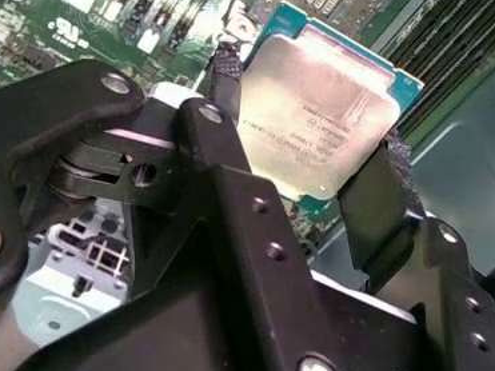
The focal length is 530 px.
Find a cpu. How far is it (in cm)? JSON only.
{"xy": [334, 96], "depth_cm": 13.9}
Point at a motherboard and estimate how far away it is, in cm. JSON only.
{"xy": [35, 4], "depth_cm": 25.2}
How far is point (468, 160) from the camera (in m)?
0.248
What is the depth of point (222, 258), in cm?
7.8
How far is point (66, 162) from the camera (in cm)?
9.9
